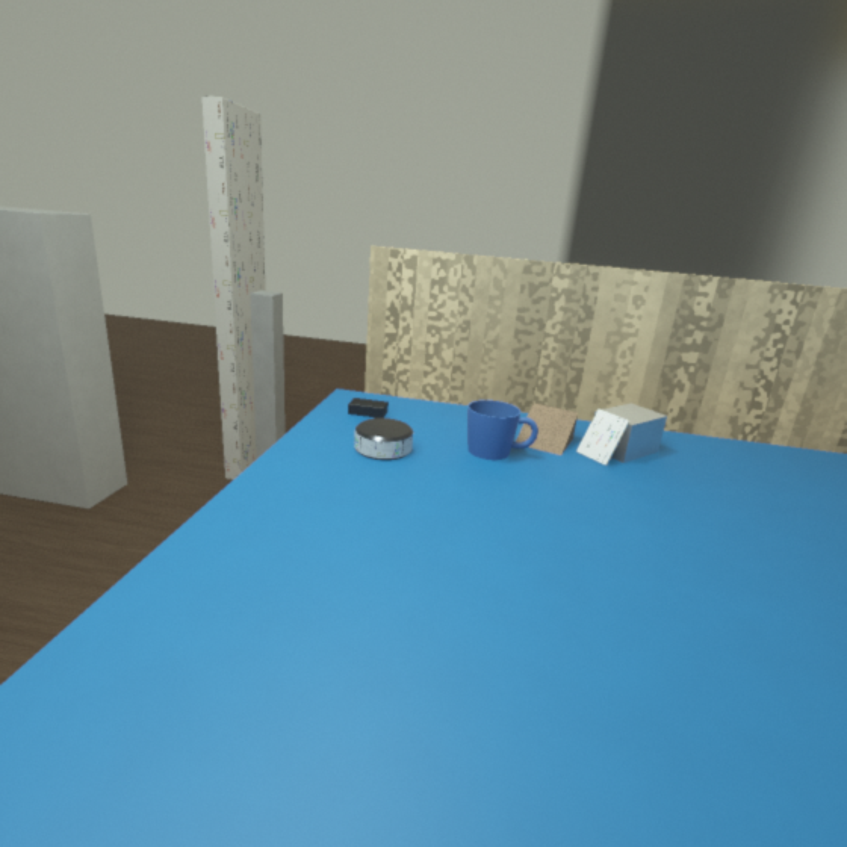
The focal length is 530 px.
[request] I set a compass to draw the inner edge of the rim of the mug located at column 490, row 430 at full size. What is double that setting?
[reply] about 7.4 centimeters
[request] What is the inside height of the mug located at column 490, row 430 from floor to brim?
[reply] about 6.6 centimeters
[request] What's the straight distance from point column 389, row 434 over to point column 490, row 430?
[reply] about 14.4 centimeters
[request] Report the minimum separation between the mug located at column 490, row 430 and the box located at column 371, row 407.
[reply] about 16.3 centimeters
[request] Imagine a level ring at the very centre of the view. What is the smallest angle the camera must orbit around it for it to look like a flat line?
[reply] about 21°
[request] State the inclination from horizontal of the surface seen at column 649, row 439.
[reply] about 90°
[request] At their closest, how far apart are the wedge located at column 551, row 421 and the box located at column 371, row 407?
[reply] about 22.4 centimeters
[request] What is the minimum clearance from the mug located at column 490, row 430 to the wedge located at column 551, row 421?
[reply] about 2.8 centimeters
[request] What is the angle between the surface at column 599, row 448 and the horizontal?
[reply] about 62°
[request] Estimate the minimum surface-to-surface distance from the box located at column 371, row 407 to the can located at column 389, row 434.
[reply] about 8.4 centimeters
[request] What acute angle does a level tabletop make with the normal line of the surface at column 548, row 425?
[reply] about 60°
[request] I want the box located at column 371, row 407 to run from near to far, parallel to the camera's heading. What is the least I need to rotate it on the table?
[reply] about 83°
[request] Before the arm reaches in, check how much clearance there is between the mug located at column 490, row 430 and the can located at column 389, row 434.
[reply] about 8.2 centimeters
